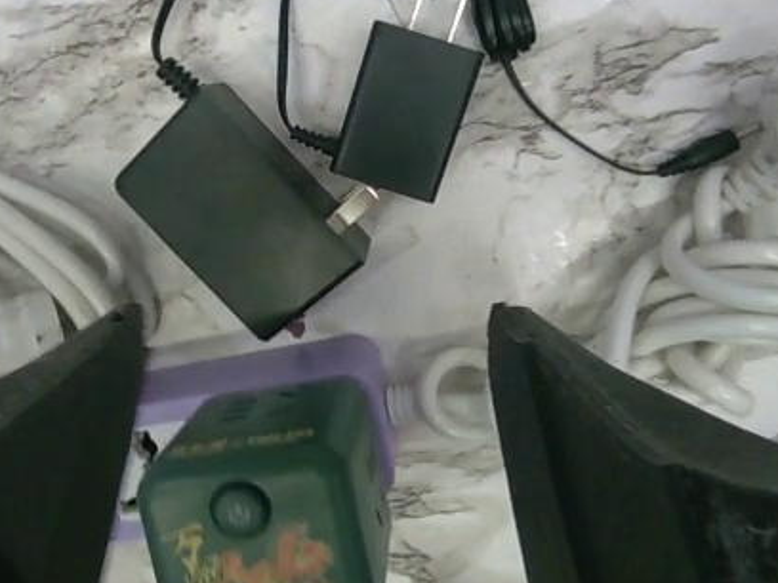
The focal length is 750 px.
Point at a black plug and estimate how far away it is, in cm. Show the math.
Position in the image: (414, 79)
Edge pixels: (359, 73), (466, 108)
Apparent span = √((466 − 359)² + (108 − 73)²) = 113 px
True span ≈ 3.4 cm
Depth = focal length × true span ÷ apparent span = 750 × 3.4 ÷ 113 = 22.6 cm
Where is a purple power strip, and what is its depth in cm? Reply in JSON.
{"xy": [178, 389], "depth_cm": 25.5}
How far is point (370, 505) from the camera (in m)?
0.204
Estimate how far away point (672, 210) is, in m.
0.254
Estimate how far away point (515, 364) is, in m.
0.129
